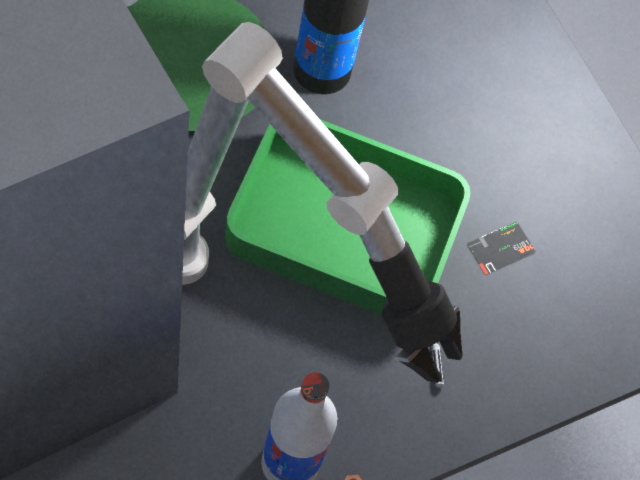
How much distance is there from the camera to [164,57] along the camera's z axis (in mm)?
1937

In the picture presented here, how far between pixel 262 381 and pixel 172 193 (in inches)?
23.30

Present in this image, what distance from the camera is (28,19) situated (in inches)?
43.35

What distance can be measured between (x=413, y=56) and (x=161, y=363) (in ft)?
2.233

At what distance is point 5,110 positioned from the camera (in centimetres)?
106.1

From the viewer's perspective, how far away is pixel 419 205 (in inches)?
73.94

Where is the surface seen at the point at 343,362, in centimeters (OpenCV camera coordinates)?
(3.2, 16.6, 176.4)

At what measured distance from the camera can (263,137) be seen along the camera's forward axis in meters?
1.831

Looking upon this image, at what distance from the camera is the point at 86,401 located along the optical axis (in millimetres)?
1561

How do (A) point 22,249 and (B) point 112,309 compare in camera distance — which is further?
(B) point 112,309

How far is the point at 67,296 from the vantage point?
127.1 centimetres

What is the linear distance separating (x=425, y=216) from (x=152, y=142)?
832mm

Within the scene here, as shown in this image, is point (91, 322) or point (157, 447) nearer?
point (91, 322)

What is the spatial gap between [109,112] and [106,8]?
0.103 meters

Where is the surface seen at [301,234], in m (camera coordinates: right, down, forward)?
(-0.026, -0.008, 1.837)

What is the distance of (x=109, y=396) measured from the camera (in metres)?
1.589

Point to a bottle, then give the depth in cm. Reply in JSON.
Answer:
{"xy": [300, 431], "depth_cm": 149.3}

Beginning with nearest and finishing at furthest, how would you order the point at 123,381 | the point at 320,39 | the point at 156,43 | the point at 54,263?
the point at 54,263, the point at 123,381, the point at 320,39, the point at 156,43
